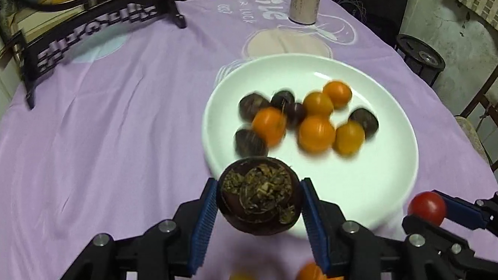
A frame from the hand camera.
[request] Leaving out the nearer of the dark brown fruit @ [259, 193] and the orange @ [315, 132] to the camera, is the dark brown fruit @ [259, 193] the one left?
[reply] No.
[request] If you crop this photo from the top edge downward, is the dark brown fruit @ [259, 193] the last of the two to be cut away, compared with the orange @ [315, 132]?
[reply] Yes.
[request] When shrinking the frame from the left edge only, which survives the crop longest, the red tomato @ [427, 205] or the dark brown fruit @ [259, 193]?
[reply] The red tomato.
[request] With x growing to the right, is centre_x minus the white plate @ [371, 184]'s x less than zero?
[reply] Yes.
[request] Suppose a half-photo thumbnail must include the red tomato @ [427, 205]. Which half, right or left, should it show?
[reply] Right.
